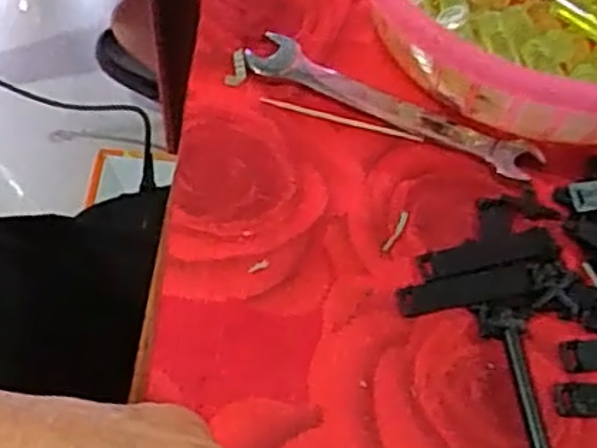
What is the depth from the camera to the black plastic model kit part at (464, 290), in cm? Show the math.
Edge pixels: (398, 303), (531, 276)
Actual span across the view ≈ 4.5 cm
Span in the image = √((531 − 398)² + (303 − 276)²) = 136 px
Focal length ≈ 820 px
Depth = focal length × actual span ÷ span in the image = 820 × 4.5 ÷ 136 = 27.1 cm
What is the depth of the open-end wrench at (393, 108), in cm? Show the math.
Edge pixels: (243, 55), (526, 173)
Actual span across the view ≈ 11.9 cm
Span in the image = √((526 − 243)² + (173 − 55)²) = 307 px
Depth = focal length × actual span ÷ span in the image = 820 × 11.9 ÷ 307 = 31.8 cm
